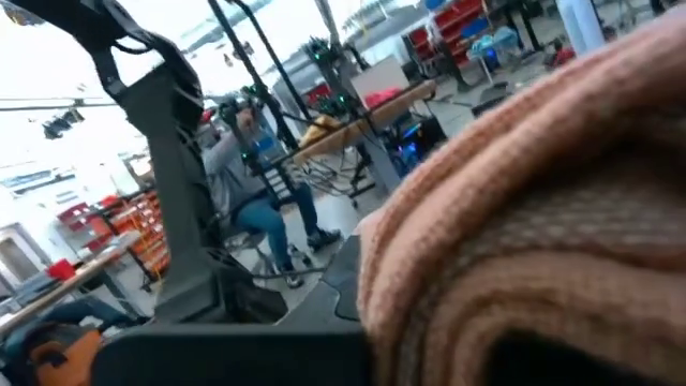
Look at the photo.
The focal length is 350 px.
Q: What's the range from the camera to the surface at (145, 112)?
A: ~1.2 ft
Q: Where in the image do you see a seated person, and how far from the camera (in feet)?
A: (241, 182), 7.9 ft
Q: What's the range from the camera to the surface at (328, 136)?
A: ~6.3 ft
